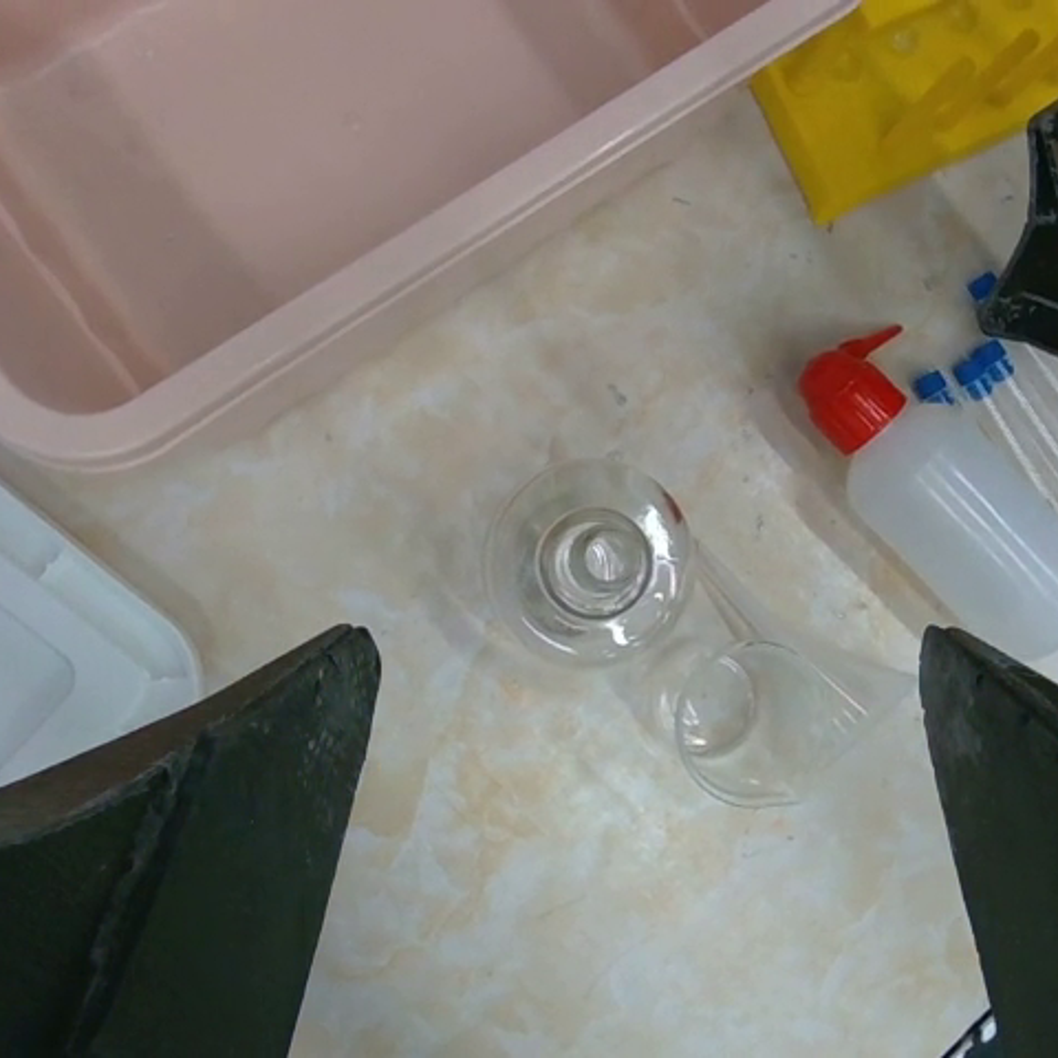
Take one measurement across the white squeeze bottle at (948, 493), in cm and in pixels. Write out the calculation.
Physical size: about 5.7 cm
Endpoints: (888, 546), (998, 450)
Size in pixels = sqrt((998 - 888)^2 + (546 - 450)^2) = 146 px
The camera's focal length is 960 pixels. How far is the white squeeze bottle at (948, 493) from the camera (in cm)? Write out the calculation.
Depth = focal length * physical size / size in pixels = 960 * 5.7 / 146 = 37.5 cm
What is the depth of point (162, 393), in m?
0.23
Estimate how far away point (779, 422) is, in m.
0.41
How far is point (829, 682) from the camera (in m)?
0.41
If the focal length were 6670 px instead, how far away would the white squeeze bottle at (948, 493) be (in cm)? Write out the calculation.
Depth = focal length * physical size / size in pixels = 6670 * 5.7 / 146 = 260.4 cm
